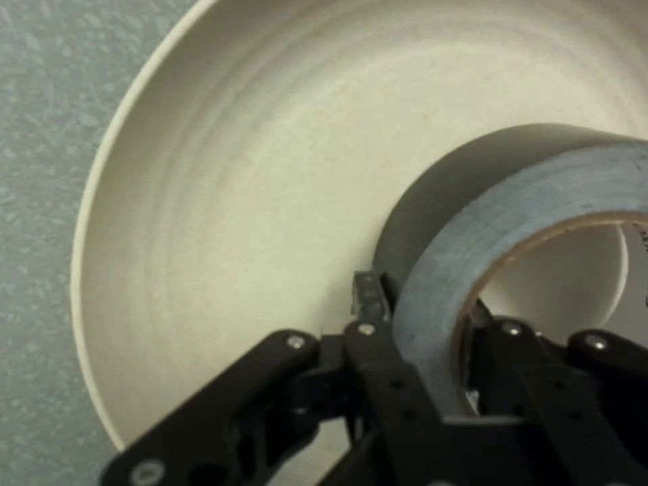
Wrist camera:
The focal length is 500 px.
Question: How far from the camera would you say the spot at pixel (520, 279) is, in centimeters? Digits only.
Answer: 20.1

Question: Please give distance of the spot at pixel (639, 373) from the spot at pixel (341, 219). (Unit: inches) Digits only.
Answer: 4.2

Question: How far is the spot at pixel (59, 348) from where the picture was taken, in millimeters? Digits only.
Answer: 192

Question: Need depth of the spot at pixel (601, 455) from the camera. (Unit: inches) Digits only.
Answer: 3.0

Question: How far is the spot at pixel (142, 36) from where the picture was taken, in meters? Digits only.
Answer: 0.156

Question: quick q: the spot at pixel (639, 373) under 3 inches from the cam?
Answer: no

